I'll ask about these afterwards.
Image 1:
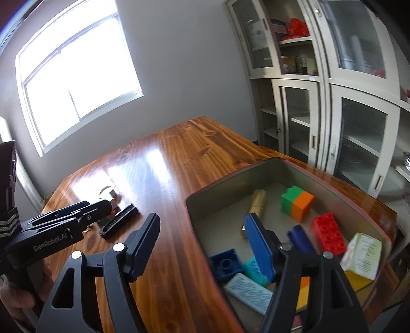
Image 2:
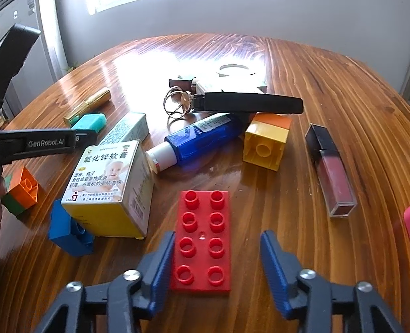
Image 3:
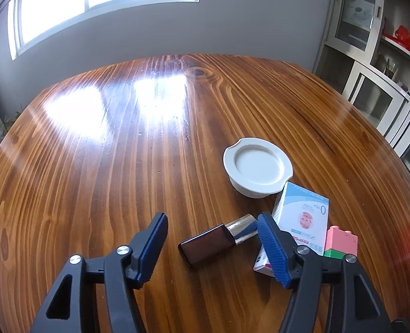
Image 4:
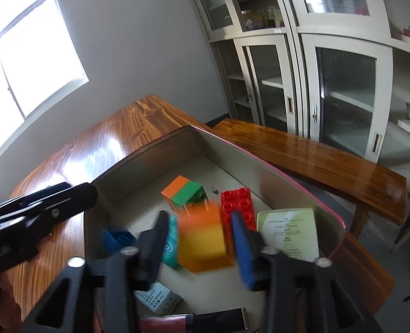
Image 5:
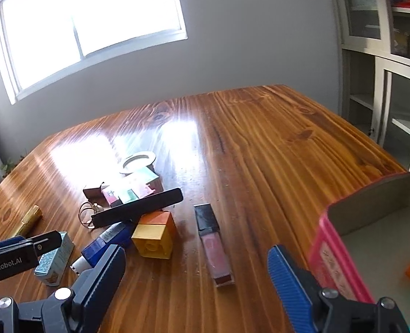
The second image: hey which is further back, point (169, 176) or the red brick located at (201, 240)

point (169, 176)

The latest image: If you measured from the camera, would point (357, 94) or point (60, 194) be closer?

point (60, 194)

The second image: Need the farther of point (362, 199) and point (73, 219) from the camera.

point (362, 199)

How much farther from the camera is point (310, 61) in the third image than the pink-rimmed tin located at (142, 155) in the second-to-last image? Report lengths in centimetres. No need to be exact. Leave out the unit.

77

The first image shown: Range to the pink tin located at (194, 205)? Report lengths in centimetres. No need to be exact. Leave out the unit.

23

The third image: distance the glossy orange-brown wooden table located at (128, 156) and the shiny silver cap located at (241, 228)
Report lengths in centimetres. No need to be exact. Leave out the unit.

14

